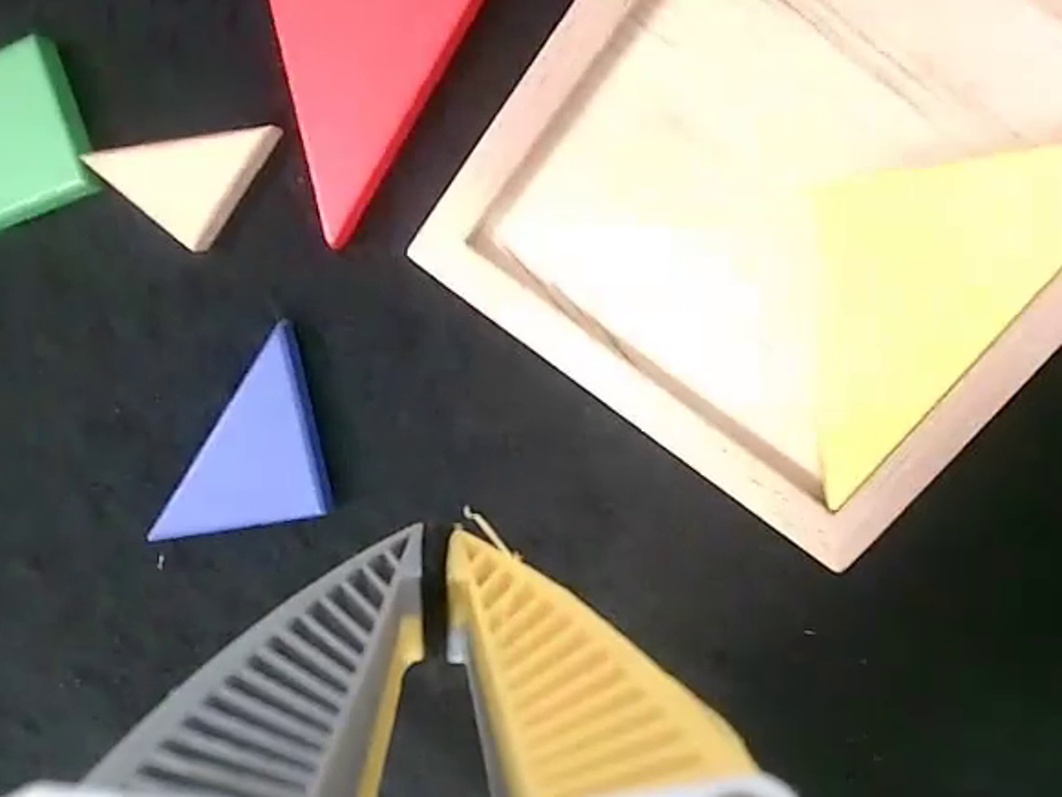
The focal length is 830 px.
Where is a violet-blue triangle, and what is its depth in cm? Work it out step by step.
Pixel: (249, 452)
Endpoints: (213, 427), (332, 500)
Size in the image = √((332 - 213)² + (500 - 427)²) = 140 px
Actual size ≈ 3.3 cm
Depth = focal length × actual size / size in the image = 830 × 3.3 / 140 = 19.6 cm
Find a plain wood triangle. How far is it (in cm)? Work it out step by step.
Pixel: (187, 176)
Endpoints: (181, 140), (198, 252)
Size in the image = √((198 - 181)² + (252 - 140)²) = 113 px
Actual size ≈ 2.5 cm
Depth = focal length × actual size / size in the image = 830 × 2.5 / 113 = 18.4 cm
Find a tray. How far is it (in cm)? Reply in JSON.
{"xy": [624, 384], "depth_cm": 18.3}
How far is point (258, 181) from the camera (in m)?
0.19
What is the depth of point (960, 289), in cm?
16.7
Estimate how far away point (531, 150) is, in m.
0.18
